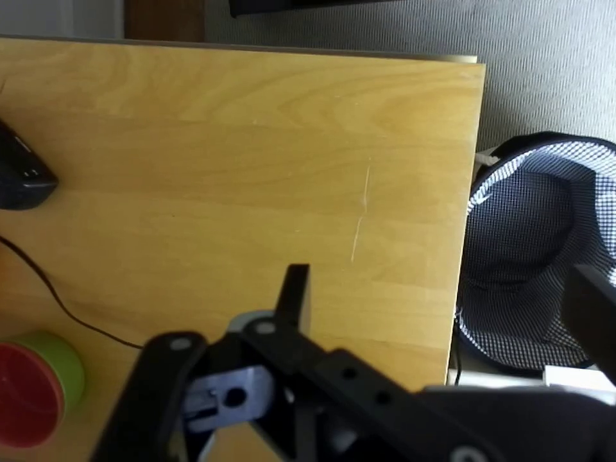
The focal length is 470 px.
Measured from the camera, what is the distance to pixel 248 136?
14.09 inches

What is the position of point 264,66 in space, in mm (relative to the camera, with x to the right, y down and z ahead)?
(-31, -120, 346)

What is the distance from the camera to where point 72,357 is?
0.420m

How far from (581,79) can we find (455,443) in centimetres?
107.6

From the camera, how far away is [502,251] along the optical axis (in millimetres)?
855

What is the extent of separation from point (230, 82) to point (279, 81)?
0.037 m

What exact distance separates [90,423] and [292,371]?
42.8cm

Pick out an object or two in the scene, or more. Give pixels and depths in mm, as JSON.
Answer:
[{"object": "green bowl", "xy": [71, 368], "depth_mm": 407}]

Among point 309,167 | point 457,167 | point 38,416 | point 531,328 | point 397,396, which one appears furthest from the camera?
point 531,328

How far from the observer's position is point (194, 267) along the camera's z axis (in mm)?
390

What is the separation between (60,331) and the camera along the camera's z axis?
0.431m

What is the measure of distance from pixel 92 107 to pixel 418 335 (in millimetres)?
309

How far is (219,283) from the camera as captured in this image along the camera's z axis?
38.8 centimetres

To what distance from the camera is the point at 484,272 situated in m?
0.871

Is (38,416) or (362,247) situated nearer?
(362,247)

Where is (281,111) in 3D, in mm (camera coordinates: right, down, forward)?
(-19, -87, 349)

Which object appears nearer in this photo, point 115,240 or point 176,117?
point 176,117

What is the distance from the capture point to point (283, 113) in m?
0.349
